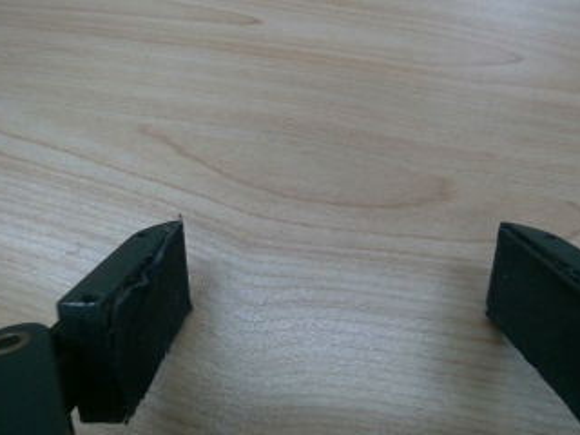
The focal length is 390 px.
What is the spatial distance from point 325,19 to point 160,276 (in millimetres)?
121

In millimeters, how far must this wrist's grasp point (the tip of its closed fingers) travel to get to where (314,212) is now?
12

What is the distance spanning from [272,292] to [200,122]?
2.43 inches

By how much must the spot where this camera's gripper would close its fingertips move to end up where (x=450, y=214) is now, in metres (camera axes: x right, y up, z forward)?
(0.035, 0.009, 0.002)

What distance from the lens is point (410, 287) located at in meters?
0.10

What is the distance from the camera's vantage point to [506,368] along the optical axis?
96 mm

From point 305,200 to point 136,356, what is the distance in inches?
2.54

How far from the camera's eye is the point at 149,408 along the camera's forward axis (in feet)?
0.30

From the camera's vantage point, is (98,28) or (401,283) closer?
(401,283)

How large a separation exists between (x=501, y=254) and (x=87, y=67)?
5.63 inches

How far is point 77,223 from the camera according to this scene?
0.11 meters

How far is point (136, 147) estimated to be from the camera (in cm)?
12.5

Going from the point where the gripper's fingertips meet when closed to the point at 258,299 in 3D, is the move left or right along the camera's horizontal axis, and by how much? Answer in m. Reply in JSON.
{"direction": "left", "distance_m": 0.021}

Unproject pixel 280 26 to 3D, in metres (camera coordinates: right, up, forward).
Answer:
(-0.004, 0.073, 0.149)

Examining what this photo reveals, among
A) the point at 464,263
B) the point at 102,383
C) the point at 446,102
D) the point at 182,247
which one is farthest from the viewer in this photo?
the point at 446,102

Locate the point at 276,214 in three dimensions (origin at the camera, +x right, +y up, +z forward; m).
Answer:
(-0.004, 0.001, 0.114)

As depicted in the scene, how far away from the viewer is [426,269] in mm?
107

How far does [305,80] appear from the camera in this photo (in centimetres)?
13.7

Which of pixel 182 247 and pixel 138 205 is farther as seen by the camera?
pixel 138 205

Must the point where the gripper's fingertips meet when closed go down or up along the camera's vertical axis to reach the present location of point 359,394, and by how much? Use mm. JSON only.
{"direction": "down", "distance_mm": 34}

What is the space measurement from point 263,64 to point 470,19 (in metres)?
0.08

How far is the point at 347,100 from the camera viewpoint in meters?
0.13

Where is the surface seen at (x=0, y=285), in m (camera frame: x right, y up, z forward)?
(-0.076, -0.018, 0.106)

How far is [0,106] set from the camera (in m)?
0.13

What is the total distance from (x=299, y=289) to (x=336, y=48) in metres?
0.09

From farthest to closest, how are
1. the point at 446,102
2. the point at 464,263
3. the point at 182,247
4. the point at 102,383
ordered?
1. the point at 446,102
2. the point at 464,263
3. the point at 182,247
4. the point at 102,383

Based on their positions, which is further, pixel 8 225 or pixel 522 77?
pixel 522 77
